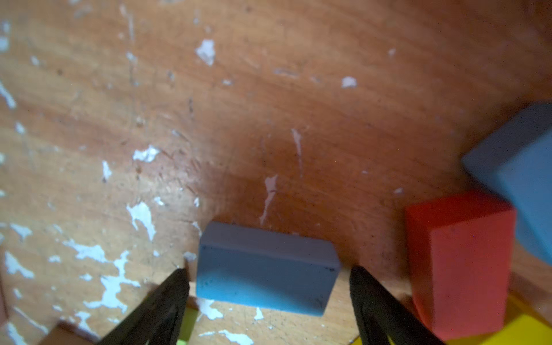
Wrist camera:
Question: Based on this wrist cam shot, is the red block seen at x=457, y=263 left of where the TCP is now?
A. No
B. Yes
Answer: A

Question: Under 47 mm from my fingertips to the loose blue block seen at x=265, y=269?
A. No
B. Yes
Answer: B

